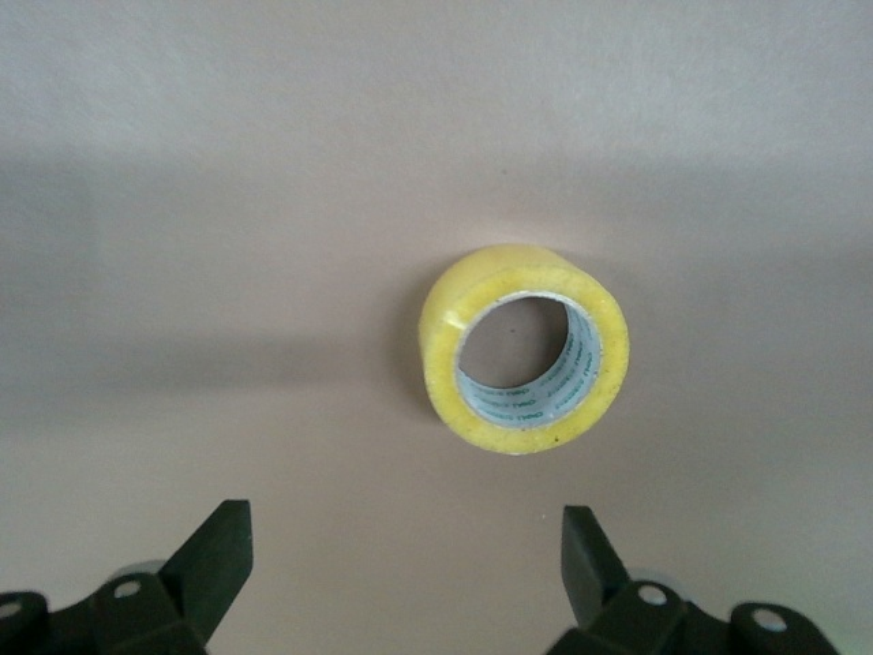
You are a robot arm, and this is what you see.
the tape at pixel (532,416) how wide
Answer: 0.117 m
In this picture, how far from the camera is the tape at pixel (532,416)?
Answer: 0.305 m
